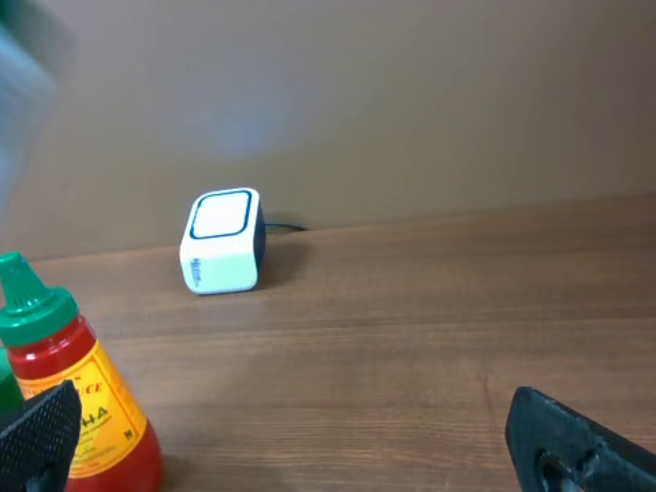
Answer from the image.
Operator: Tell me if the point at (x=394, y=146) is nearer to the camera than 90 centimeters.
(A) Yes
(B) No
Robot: A
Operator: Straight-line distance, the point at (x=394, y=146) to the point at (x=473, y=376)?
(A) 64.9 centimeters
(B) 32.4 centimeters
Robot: B
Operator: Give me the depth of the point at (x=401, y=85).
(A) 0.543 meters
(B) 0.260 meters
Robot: A
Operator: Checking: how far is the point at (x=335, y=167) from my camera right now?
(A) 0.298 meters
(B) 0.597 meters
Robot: B
